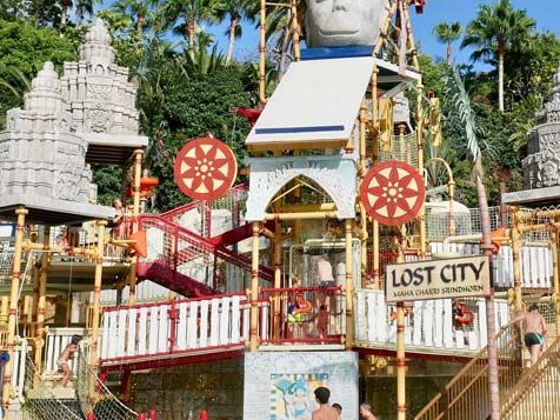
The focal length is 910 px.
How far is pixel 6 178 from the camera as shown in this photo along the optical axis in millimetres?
18072

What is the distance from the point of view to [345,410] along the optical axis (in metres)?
15.4

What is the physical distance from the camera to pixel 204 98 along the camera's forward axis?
139 feet

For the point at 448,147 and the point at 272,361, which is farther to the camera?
the point at 448,147

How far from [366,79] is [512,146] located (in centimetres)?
2451

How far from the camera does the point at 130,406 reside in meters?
18.3

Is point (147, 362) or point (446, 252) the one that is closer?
point (147, 362)

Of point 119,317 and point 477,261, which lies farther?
point 119,317

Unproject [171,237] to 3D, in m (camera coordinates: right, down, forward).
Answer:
(-2.57, 0.65, 22.19)

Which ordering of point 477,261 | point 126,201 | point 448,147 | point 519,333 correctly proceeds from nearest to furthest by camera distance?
point 477,261
point 519,333
point 126,201
point 448,147

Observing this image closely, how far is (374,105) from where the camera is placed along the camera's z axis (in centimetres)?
2104

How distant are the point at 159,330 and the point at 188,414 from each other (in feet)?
6.85

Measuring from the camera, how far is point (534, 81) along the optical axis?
47.4 m

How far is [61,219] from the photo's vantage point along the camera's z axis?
18794 mm

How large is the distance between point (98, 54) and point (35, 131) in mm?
5793

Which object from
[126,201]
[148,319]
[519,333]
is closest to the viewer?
[519,333]

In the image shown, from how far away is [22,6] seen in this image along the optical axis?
5748 centimetres

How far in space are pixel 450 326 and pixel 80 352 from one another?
6.95 meters

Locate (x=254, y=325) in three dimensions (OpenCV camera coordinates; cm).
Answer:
(-43, 203, 1622)

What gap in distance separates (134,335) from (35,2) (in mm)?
43770

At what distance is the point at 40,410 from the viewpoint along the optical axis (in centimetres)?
1700

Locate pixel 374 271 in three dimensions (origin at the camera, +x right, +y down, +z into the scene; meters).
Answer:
(1.95, 1.26, 18.69)

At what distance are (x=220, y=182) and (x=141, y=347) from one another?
3.34m
